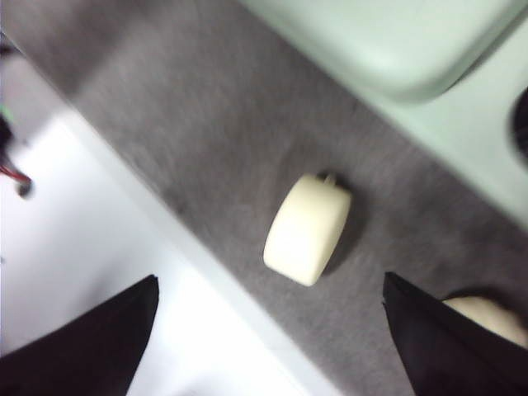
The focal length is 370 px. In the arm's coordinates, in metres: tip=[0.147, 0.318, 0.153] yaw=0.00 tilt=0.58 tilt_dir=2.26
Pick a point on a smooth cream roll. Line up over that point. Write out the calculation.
Smooth cream roll: at (307, 228)
Going straight down, the gripper lands at: (344, 256)
Error right in the image ~ -0.012 m
Error up in the image ~ 0.018 m
Image right, in the arm's axes = (cos(yaw), sin(yaw)) = (cos(0.00), sin(0.00)) = (1.000, 0.000)
Image up, in the arm's axes = (-sin(yaw), cos(yaw)) = (0.000, 1.000)
Move = error right * image right + error up * image up = -0.012 * (1.000, 0.000) + 0.018 * (0.000, 1.000) = (-0.012, 0.018) m
Goal = tip + move = (0.147, 0.318) + (-0.012, 0.018) = (0.135, 0.336) m
Distance to move = sqrt((-0.012)**2 + 0.018**2) = 0.022 m
Lined up to begin with (within 0.02 m)? 0.022 >= 0.02, so no
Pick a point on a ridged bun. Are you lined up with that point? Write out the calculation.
Ridged bun: at (487, 317)
Going straight down, the gripper lands at: (344, 256)
Error right in the image ~ 0.076 m
Error up in the image ~ -0.026 m
Image right, in the arm's axes = (cos(yaw), sin(yaw)) = (cos(0.00), sin(0.00)) = (1.000, 0.000)
Image up, in the arm's axes = (-sin(yaw), cos(yaw)) = (0.000, 1.000)
Move = error right * image right + error up * image up = 0.076 * (1.000, 0.000) + (-0.026) * (0.000, 1.000) = (0.076, -0.026) m
Goal = tip + move = (0.147, 0.318) + (0.076, -0.026) = (0.223, 0.292) m
Distance to move = sqrt(0.076**2 + (-0.026)**2) = 0.080 m
Lined up (within 0.02 m)? 0.080 >= 0.02, so no
